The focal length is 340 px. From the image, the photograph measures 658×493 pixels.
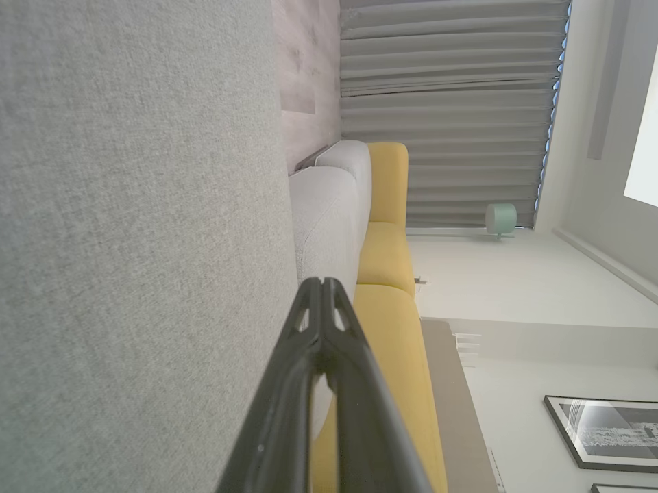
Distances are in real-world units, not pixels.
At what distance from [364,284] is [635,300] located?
71.59 inches

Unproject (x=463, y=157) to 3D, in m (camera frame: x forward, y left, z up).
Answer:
(3.444, -1.353, 0.898)

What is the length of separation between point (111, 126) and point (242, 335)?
16.0 cm

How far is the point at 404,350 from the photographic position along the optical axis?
126.6 cm

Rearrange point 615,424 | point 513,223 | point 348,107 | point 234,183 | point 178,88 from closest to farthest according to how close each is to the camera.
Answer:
point 178,88, point 234,183, point 615,424, point 513,223, point 348,107

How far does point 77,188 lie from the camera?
0.12 meters

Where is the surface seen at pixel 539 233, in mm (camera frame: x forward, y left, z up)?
(3469, -2156, 128)

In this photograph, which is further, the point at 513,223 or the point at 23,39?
the point at 513,223

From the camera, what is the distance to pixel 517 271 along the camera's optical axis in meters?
2.63

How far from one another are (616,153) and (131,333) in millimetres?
3668

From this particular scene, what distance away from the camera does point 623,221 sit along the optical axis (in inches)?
103.35

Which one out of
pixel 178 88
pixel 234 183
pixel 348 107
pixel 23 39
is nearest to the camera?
pixel 23 39

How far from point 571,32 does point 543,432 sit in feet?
10.68

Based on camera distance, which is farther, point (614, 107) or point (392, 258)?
point (614, 107)

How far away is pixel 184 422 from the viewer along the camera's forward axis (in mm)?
175

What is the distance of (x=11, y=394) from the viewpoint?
9.5 centimetres

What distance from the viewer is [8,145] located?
94 millimetres

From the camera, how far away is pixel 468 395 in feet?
4.69

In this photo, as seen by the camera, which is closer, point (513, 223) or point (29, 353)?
point (29, 353)

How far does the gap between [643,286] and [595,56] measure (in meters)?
2.07

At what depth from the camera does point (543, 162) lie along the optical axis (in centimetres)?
333.7

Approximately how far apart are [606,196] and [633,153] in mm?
406

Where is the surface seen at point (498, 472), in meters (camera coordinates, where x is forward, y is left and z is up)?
(1.357, -0.714, -0.950)
